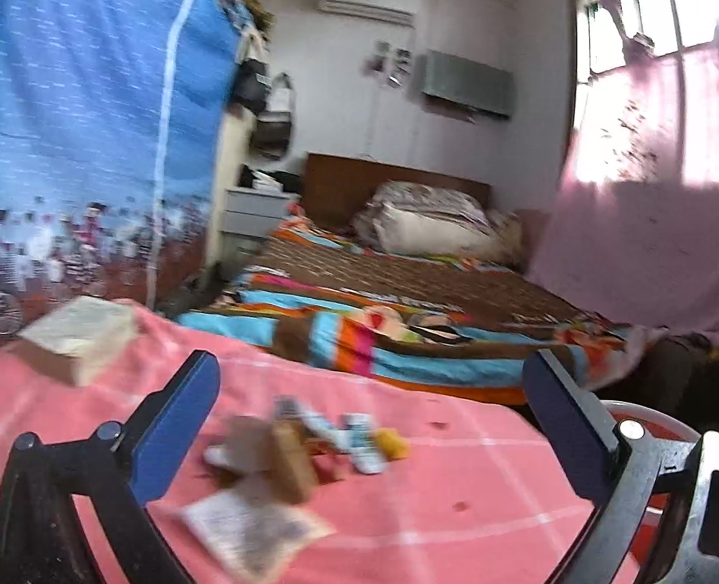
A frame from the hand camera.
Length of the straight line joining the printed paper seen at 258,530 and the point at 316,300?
About 75.3 cm.
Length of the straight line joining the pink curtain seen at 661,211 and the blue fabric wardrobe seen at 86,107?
About 191.5 cm.
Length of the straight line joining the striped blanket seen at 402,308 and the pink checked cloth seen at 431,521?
About 83.4 cm.
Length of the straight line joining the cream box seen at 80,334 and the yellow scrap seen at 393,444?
About 30.5 cm.
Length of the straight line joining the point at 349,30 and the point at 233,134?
About 129.4 cm.
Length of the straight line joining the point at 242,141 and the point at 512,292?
About 193.4 cm.
